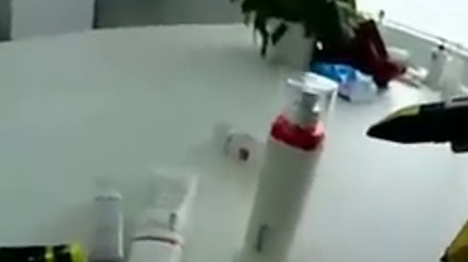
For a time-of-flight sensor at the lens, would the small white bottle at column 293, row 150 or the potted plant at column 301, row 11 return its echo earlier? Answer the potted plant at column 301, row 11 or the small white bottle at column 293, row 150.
the small white bottle
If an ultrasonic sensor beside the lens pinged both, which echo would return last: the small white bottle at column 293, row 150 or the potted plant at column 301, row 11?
the potted plant
